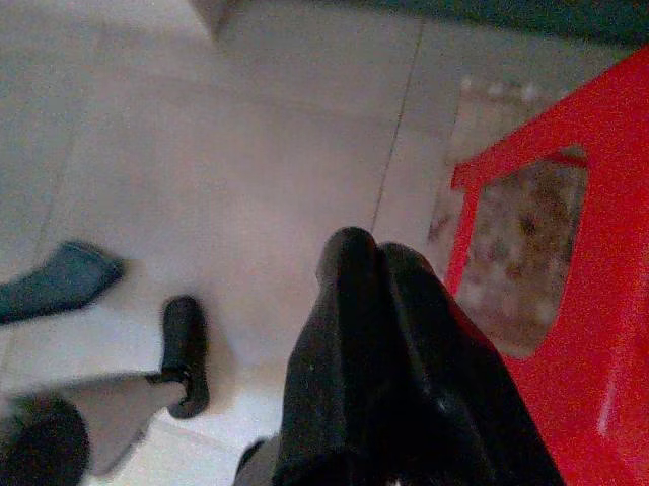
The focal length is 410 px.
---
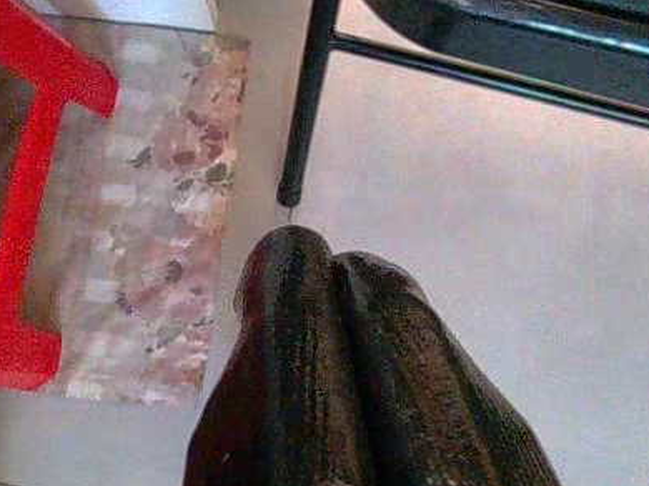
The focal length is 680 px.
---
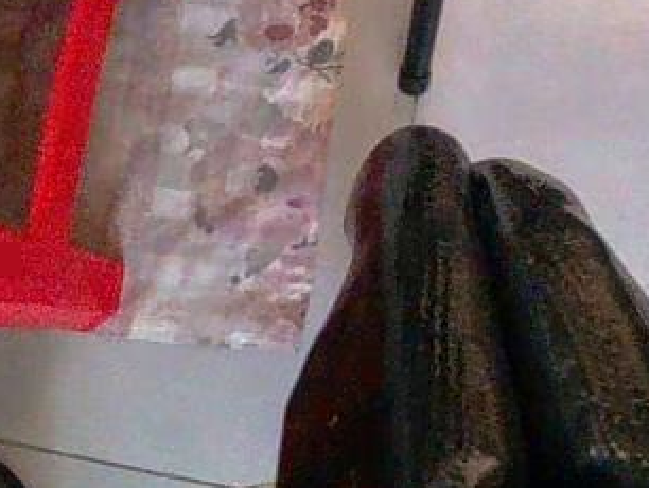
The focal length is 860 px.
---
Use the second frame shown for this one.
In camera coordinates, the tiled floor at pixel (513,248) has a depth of 637 mm.
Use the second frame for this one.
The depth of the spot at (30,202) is 525 mm.
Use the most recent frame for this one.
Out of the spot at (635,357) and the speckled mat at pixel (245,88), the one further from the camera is the speckled mat at pixel (245,88).
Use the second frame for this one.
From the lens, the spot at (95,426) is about 597 mm away.
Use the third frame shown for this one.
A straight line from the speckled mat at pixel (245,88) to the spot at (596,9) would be 266 mm long.
